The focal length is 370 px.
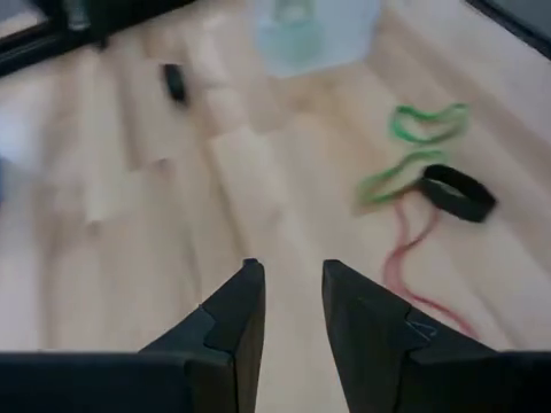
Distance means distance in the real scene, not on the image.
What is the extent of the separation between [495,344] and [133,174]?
323 millimetres

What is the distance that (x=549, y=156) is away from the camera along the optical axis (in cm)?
29.2

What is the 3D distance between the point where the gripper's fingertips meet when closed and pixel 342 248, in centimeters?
17.6

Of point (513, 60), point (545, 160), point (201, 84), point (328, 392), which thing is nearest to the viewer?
point (328, 392)

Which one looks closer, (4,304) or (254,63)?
(4,304)

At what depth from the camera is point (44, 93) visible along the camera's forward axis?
18.39 inches

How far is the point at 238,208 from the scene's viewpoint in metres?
0.316

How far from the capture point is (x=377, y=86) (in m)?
0.366

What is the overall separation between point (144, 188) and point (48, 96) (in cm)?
23.5

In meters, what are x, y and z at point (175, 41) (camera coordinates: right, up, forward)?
(-0.131, 0.214, 0.477)

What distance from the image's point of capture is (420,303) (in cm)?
24.8

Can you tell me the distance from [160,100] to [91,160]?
0.101 m

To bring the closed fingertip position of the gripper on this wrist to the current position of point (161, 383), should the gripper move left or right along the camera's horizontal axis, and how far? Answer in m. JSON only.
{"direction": "left", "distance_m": 0.017}

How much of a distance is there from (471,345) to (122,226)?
0.314 meters

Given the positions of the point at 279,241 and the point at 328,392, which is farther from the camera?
the point at 279,241

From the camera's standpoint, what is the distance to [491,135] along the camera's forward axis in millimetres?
312

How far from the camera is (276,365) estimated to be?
242mm

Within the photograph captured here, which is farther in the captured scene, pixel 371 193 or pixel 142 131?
pixel 142 131

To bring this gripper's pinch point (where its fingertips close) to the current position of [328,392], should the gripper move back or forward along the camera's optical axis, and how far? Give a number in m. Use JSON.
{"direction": "forward", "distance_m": 0.118}

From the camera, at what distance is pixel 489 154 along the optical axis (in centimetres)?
30.2

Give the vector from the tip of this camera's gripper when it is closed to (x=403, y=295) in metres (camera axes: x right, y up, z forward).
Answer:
(0.080, -0.040, 0.143)

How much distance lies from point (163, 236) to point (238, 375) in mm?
267

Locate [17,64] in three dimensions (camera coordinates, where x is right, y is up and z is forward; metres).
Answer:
(-0.364, 0.200, 0.506)

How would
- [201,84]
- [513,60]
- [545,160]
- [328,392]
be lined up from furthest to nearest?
[201,84]
[513,60]
[545,160]
[328,392]

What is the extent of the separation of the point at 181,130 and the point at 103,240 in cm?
13.6

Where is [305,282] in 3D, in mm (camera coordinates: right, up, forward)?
(22, -55, 269)

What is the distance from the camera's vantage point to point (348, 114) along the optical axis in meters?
0.353
